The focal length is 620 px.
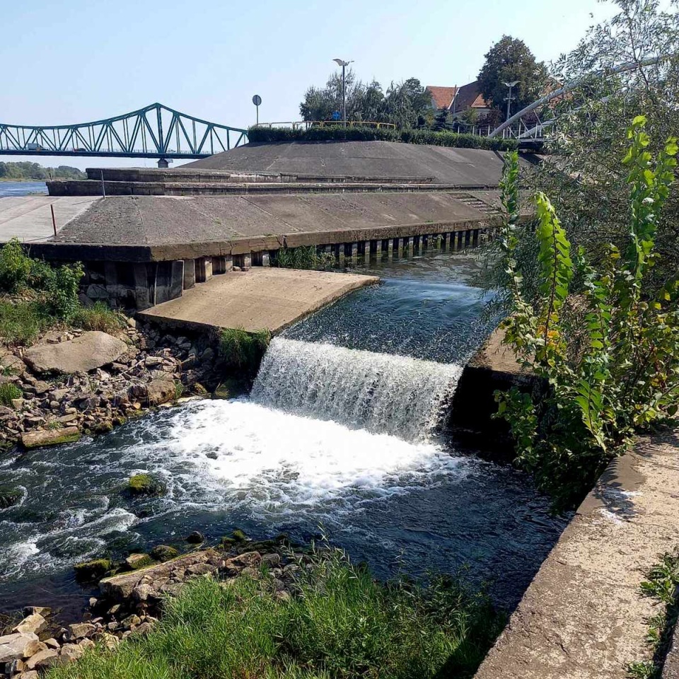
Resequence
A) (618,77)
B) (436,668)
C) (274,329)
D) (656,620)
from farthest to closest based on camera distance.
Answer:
1. (274,329)
2. (618,77)
3. (436,668)
4. (656,620)

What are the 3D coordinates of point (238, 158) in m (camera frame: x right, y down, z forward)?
(-6.49, -11.60, 39.44)

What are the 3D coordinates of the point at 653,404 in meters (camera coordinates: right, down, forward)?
(2.52, 0.52, 4.95)

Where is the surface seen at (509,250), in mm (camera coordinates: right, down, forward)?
(1414, -744, 5129)

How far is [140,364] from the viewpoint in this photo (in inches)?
477

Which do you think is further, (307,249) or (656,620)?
(307,249)

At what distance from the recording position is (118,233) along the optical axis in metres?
14.6

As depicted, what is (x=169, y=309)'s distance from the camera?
1349cm

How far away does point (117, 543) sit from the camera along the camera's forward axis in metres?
7.31

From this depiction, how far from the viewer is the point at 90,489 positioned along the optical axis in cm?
861

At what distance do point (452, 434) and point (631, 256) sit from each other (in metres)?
5.37

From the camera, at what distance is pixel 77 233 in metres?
14.7

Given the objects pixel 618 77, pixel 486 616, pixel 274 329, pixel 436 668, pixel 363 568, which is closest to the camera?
pixel 436 668

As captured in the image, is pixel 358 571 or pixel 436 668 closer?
pixel 436 668

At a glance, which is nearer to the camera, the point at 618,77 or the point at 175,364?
the point at 618,77

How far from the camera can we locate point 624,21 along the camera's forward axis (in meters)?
8.06

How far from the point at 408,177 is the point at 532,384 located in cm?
2718

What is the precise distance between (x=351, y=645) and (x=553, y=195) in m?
6.02

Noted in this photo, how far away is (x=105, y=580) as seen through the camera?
6297mm

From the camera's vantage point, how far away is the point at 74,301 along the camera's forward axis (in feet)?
42.6

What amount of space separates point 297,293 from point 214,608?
9205 millimetres

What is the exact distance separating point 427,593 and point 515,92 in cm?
6325

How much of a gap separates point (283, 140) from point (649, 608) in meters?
42.8
